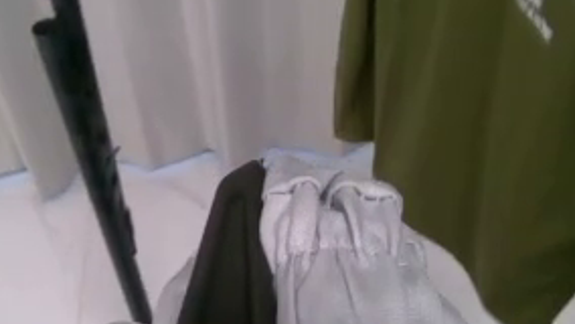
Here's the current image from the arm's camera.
How far is the spot at (505, 96) from me, looking through this camera?
55.2 cm

Which has the larger depth value, the spot at (462, 229) or the spot at (209, 77)?
The spot at (209, 77)

depth of the spot at (98, 260)
122.3 cm

Give the depth of the spot at (563, 223) relative to the camera.
52.3 cm

